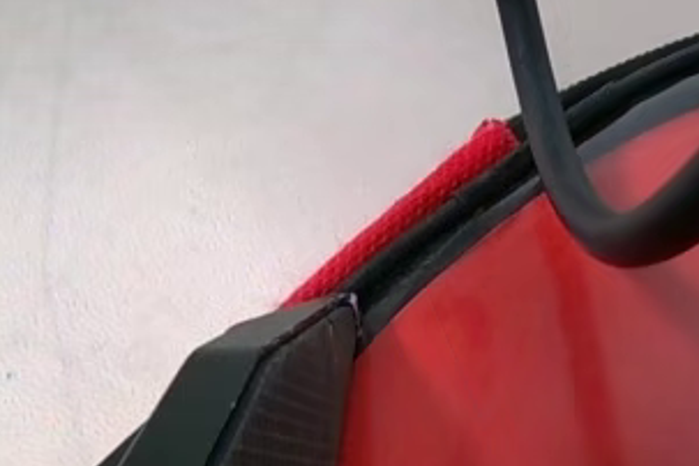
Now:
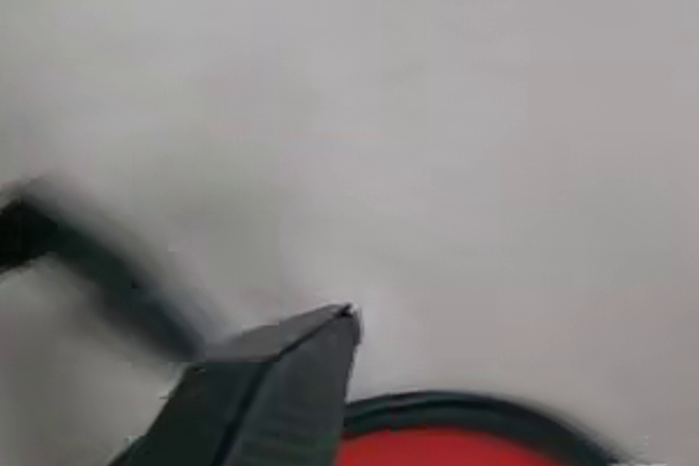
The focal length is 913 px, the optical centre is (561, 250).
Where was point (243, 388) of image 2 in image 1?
on the gripper
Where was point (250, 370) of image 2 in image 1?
on the gripper
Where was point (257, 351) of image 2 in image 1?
on the gripper
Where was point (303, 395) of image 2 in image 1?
on the gripper
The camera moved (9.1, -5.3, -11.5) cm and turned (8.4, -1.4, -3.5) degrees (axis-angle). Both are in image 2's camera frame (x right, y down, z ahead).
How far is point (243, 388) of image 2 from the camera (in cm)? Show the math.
In image 1: it moves with the camera, so can't triangulate
Depth ~ 7.4 cm
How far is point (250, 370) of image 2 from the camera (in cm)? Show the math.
In image 1: it moves with the camera, so can't triangulate
Depth ~ 7.6 cm
